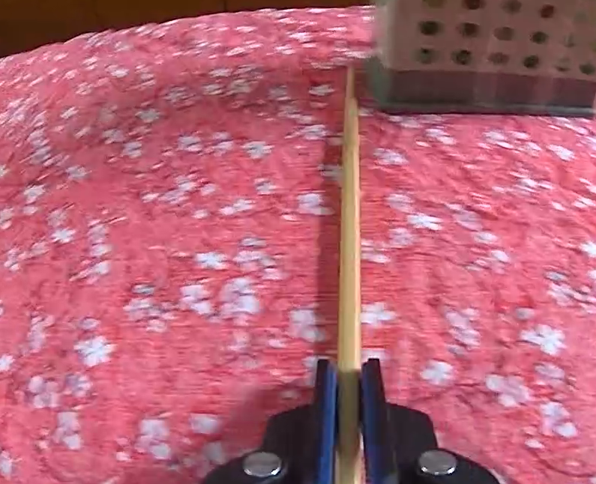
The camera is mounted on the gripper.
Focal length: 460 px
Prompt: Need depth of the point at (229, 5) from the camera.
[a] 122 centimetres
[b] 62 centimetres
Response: a

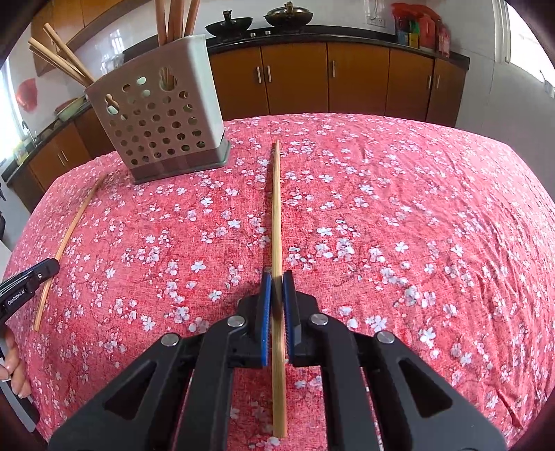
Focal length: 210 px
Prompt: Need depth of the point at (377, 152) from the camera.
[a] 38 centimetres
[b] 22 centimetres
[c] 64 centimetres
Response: b

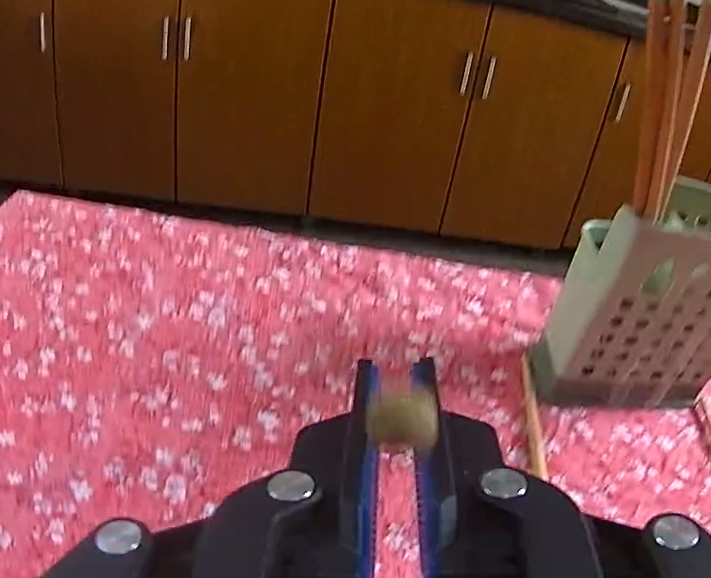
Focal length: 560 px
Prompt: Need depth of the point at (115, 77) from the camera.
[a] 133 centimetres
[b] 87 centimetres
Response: a

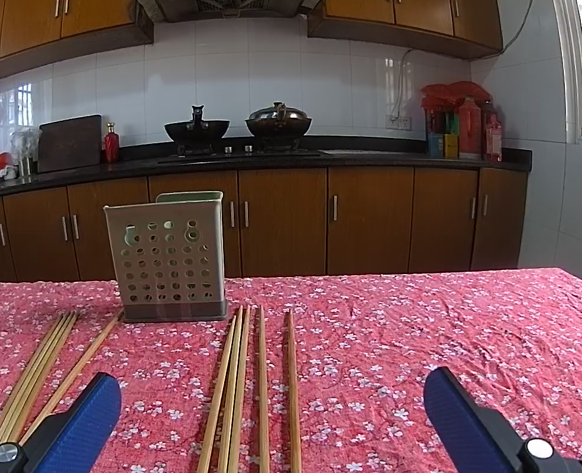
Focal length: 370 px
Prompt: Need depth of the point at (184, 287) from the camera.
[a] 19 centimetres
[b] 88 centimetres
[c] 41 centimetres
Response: c

